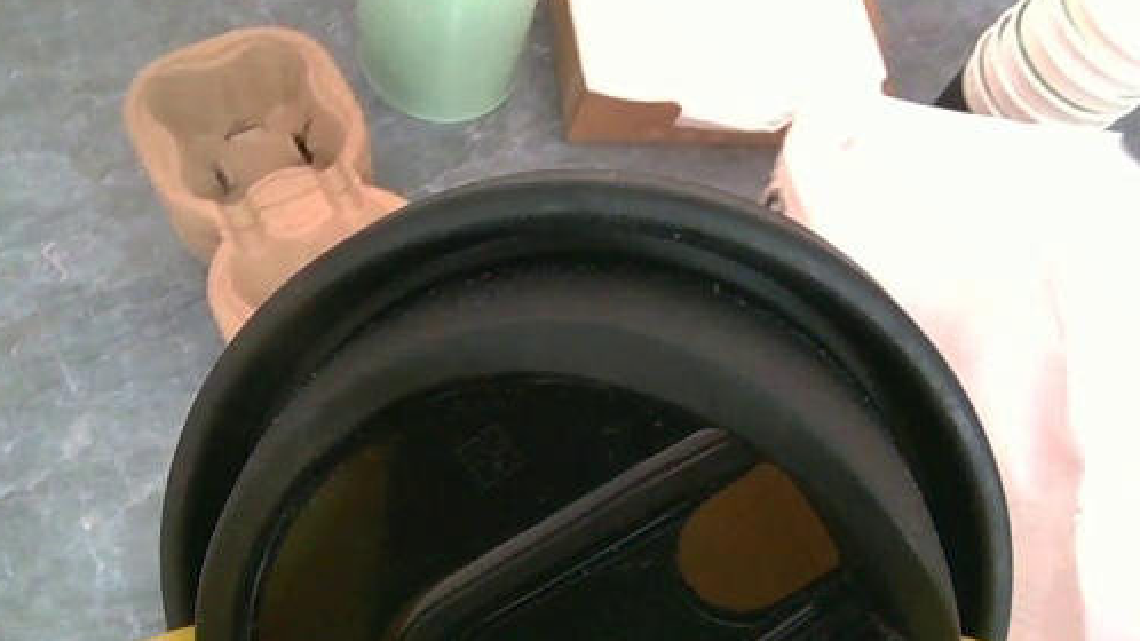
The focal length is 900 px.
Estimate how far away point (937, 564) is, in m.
0.076
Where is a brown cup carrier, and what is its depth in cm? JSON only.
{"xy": [243, 122], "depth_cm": 48.2}
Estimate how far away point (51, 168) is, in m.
0.513
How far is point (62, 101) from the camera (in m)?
0.526
